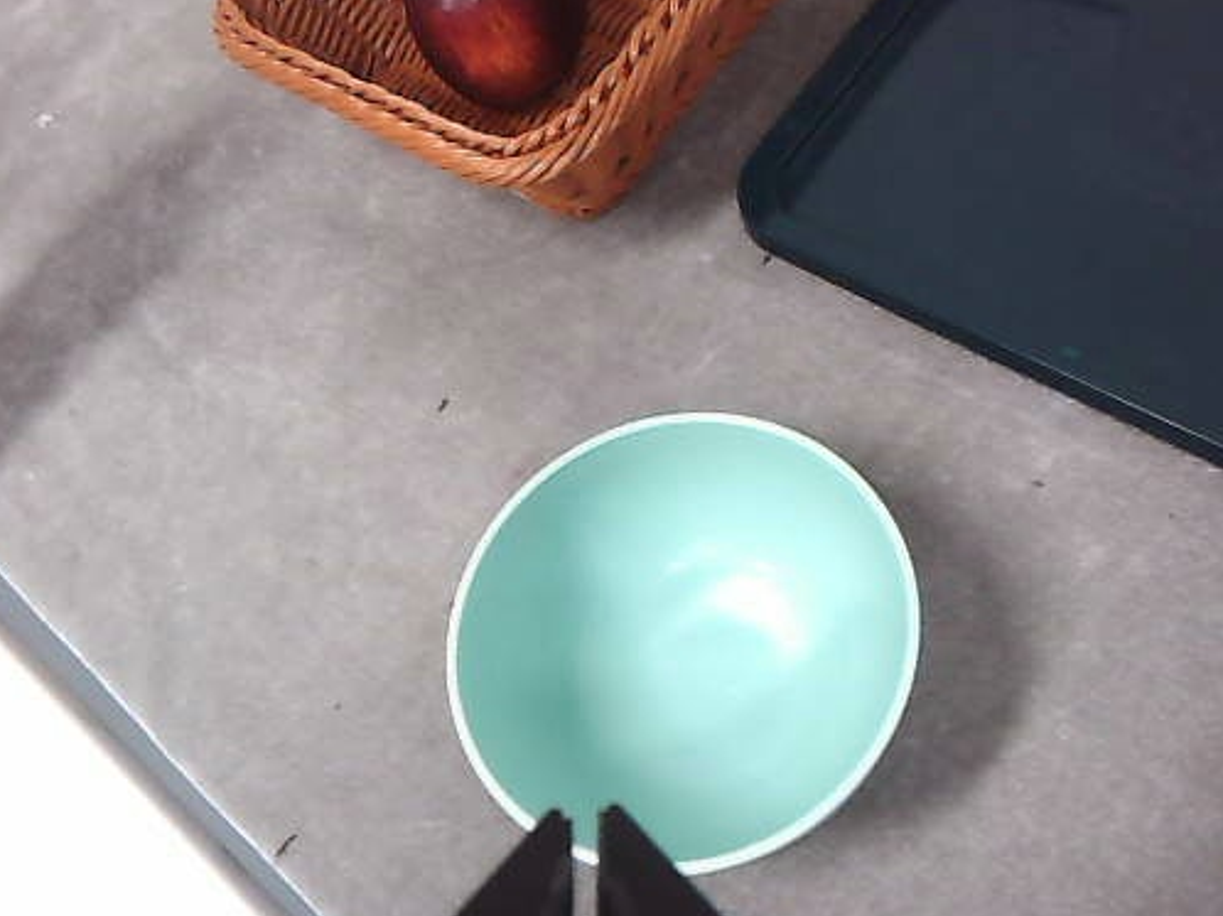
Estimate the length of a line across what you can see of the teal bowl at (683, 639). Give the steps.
Physical span ≈ 12.2 cm
Edge pixels: (452, 606), (913, 674)
Span in pixels = √((913 − 452)² + (674 − 606)²) = 466 px
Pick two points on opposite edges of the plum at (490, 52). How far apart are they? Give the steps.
Physical span ≈ 5.7 cm
Edge pixels: (423, 52), (578, 52)
Span in pixels = 578 − 423 = 155 px
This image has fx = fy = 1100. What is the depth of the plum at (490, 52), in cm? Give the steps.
Depth = focal length × physical span ÷ span in pixels = 1100 × 5.7 ÷ 155 = 40.5 cm
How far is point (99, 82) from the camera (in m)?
0.537
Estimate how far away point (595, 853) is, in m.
0.277
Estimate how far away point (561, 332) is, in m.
0.391
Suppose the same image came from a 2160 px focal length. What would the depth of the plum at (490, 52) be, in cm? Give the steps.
Depth = focal length × physical span ÷ span in pixels = 2160 × 5.7 ÷ 155 = 79.4 cm
